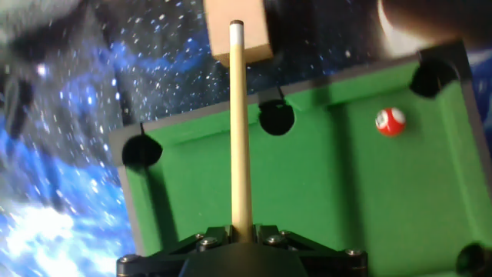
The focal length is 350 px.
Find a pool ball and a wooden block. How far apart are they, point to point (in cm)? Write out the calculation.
Pool ball: pixel (390, 121), depth ≈ 30.9 cm
Wooden block: pixel (257, 32), depth ≈ 34.7 cm
Gap in the image plane ≈ 14.8 cm
Depth gap = 34.7 - 30.9 = 3.8 cm
Straight-line distance = √(gap in the image plane² + depth gap²) = √(14.8² + 3.8²) = 15.3 cm
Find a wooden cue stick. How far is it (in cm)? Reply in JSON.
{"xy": [239, 131], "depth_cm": 19.1}
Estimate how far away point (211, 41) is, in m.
0.355
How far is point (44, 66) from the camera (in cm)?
44.8
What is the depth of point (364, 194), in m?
0.333
